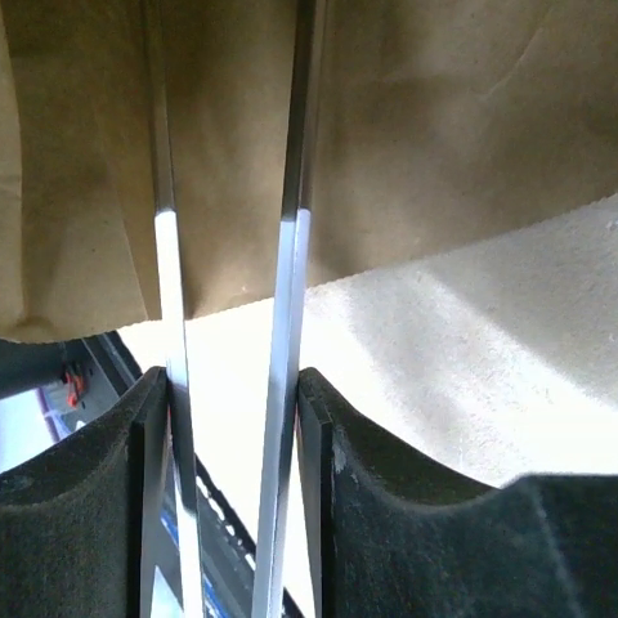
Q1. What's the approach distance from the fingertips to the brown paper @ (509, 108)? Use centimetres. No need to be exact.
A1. approximately 5 centimetres

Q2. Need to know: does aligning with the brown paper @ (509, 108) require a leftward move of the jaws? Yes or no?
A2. no

